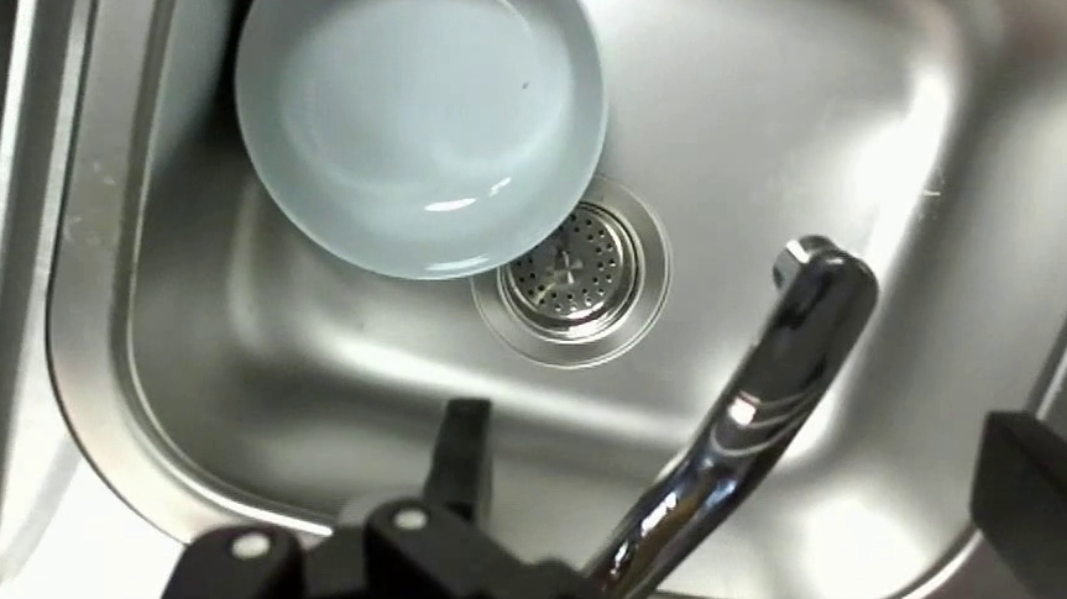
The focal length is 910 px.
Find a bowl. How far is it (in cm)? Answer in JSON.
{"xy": [420, 74], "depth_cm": 50.5}
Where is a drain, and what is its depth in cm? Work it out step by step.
Pixel: (569, 303)
Endpoints: (511, 346), (658, 225)
Span in the image = √((658 − 511)² + (346 − 225)²) = 190 px
Physical span ≈ 11.6 cm
Distance from the camera = focal length × physical span / span in the image = 910 × 11.6 / 190 = 55.6 cm
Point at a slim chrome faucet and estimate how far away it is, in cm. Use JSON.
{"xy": [827, 284], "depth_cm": 26.3}
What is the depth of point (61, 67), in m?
0.349
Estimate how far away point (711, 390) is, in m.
0.582
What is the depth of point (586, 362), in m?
0.569
